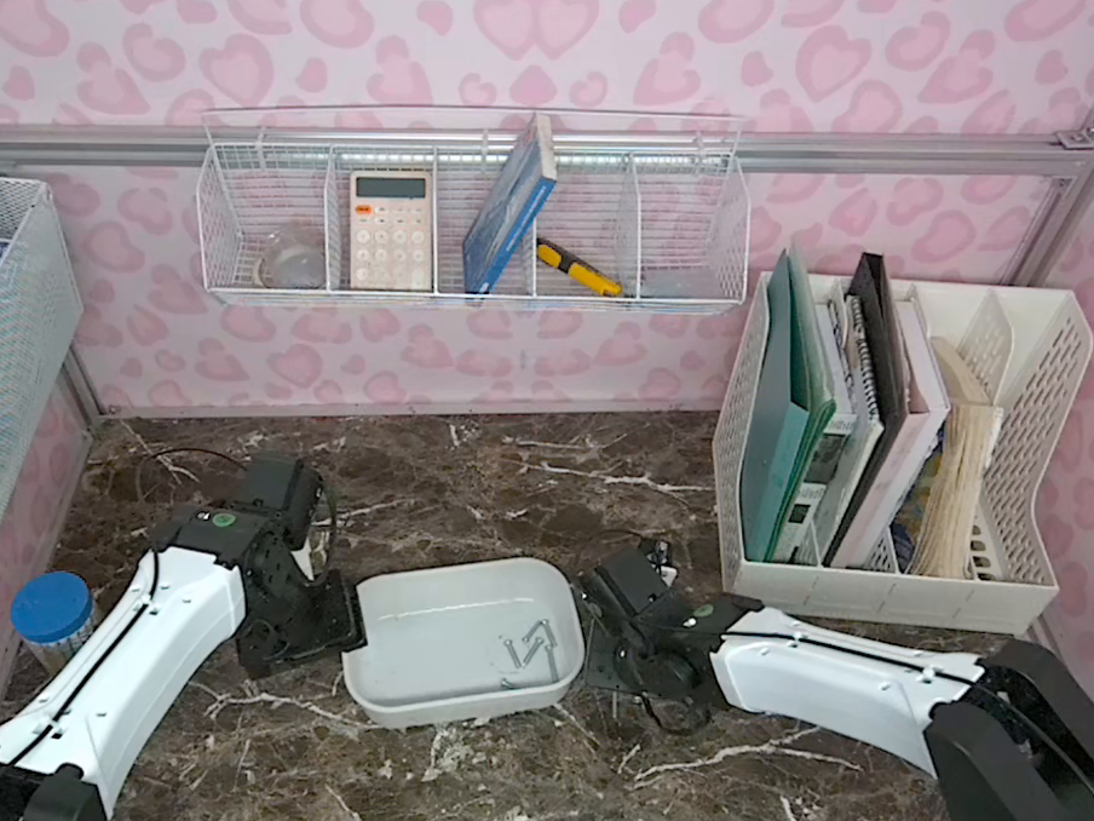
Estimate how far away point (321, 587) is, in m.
0.784
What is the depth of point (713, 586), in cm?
105.1
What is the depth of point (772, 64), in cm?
93.0
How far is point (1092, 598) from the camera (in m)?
1.023
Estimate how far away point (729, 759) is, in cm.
92.3
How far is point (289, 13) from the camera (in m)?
0.891
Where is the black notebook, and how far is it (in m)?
(870, 288), 0.908 m
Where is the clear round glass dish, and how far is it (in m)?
(286, 264), 0.955 m
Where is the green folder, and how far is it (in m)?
(786, 422), 0.816 m
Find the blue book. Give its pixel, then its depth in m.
(506, 231), 0.911 m
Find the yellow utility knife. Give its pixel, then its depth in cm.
(554, 254), 100.3 cm
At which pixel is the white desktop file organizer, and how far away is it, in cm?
(886, 442), 83.1 cm
